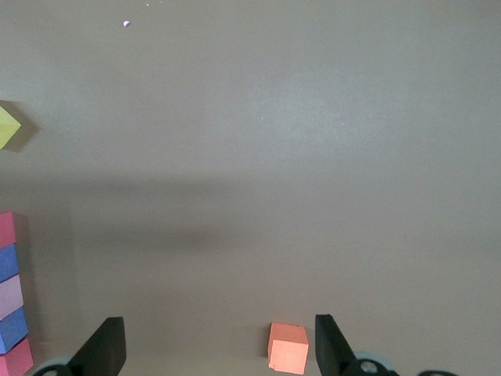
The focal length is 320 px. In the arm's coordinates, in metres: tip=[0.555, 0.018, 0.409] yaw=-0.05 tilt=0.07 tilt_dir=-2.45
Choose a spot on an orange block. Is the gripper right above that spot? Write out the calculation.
Orange block: at (289, 348)
Where the gripper would land: (245, 198)
Gap right in the picture ≈ 0.074 m
Gap up in the picture ≈ -0.256 m
Picture right, in the arm's axes = (cos(yaw), sin(yaw)) = (cos(-0.05), sin(-0.05)) = (0.999, -0.050)
Picture up, in the arm's axes = (-sin(yaw), cos(yaw)) = (0.050, 0.999)
Move = gap right * picture right + gap up * picture up = 0.074 * (0.999, -0.050) + (-0.256) * (0.050, 0.999) = (0.061, -0.259) m
New position = tip + move = (0.555, 0.018) + (0.061, -0.259) = (0.616, -0.241) m
Length of the move = sqrt(0.061^2 + (-0.259)^2) = 0.266 m
Lined up (within 0.02 m)? 0.266 >= 0.02, so no
